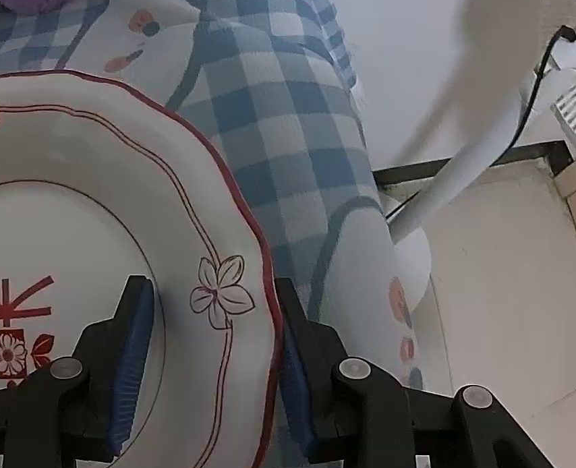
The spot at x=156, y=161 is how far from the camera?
Close to 11.4 cm.
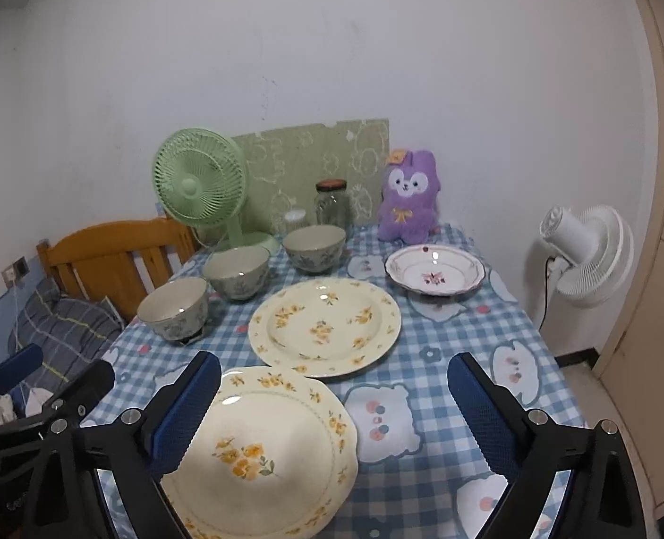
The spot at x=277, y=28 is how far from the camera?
Close to 51.0 cm.
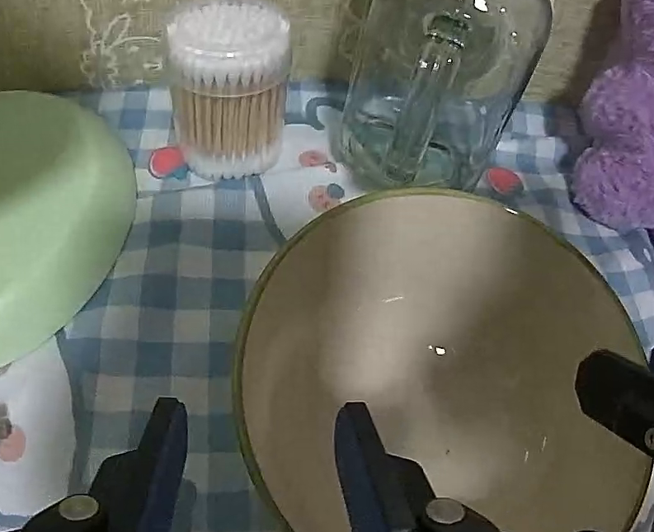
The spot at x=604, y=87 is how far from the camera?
Close to 24.2 cm.
